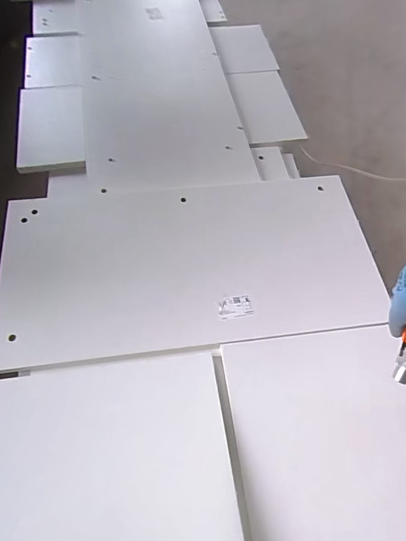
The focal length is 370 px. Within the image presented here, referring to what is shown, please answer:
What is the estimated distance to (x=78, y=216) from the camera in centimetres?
74.2

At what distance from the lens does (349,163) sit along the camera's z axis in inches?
68.49

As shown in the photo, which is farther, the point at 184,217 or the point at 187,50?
the point at 187,50

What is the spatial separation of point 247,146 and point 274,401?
0.56 metres

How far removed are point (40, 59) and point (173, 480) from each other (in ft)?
3.56

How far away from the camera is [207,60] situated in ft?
3.38

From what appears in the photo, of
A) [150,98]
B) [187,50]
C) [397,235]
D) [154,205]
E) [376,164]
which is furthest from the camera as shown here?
[376,164]

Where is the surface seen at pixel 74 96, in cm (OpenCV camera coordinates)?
(-32.7, -44.5, 95.0)

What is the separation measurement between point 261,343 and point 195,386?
0.13 m

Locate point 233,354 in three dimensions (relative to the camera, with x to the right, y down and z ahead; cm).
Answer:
(5.0, 13.8, 61.0)

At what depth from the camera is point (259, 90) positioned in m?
1.08

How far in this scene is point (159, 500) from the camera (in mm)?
527

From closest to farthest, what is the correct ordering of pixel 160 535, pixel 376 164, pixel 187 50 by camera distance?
1. pixel 160 535
2. pixel 187 50
3. pixel 376 164

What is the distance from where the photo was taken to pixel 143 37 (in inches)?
40.68

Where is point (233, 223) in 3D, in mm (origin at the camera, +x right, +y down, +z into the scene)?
(63, -97, 771)

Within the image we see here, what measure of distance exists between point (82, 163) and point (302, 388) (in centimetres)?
65.2

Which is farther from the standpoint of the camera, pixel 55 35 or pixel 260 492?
pixel 55 35

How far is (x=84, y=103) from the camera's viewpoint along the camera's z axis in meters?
0.93

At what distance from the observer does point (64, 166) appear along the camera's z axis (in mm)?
836

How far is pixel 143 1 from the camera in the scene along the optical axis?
1163 millimetres

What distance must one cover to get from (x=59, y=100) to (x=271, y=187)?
1.955 ft

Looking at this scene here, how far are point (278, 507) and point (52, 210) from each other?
64.8 centimetres

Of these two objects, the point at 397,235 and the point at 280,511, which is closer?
the point at 280,511
